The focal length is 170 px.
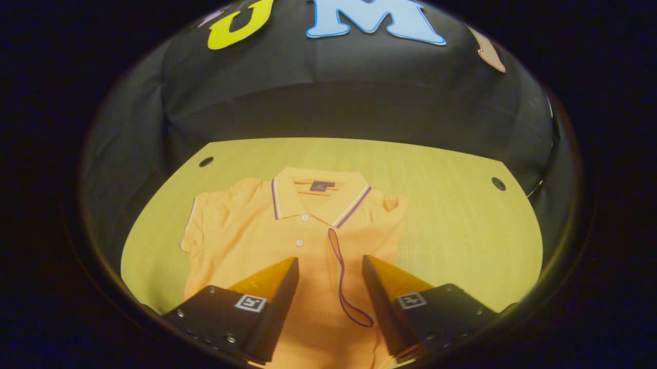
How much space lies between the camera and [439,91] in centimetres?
26.8

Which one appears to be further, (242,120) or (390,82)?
(242,120)

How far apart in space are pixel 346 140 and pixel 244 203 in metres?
0.305

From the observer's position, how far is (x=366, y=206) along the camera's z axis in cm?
23.5

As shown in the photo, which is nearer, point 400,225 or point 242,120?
point 400,225

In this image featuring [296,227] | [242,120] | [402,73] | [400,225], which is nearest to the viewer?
[400,225]

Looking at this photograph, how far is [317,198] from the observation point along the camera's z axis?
0.840 ft

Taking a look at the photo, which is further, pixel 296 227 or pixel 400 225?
pixel 296 227

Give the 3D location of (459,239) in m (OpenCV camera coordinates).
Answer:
(0.201, 0.089, 0.183)

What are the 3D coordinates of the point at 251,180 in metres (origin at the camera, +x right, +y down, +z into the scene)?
(-0.151, -0.018, 0.292)

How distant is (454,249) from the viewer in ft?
0.567

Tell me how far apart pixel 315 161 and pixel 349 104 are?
0.189 meters

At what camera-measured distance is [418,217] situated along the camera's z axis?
0.736 ft

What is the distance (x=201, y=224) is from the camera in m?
0.224

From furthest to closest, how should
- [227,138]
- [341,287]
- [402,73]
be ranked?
[227,138], [402,73], [341,287]

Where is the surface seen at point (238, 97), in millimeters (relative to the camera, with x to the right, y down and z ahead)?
(-282, -320, 374)

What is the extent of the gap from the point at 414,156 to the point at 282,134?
1.208 feet

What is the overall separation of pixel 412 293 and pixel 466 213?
24.0 centimetres

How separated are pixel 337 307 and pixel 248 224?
0.180 metres

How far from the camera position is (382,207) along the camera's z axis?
0.229 m

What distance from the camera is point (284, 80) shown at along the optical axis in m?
0.329

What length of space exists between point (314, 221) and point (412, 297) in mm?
176

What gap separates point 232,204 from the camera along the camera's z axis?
9.99 inches
